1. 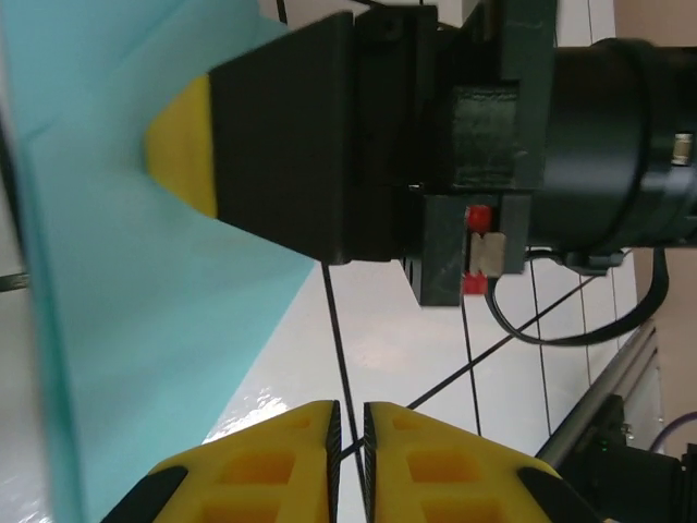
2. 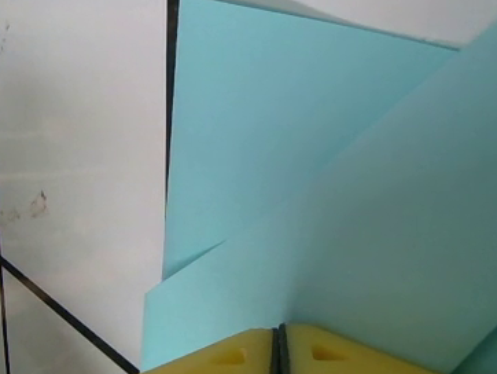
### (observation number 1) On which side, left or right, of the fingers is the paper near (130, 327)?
Left.

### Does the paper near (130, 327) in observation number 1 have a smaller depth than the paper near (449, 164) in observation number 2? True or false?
False.

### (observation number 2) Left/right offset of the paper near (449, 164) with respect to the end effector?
21 mm right.

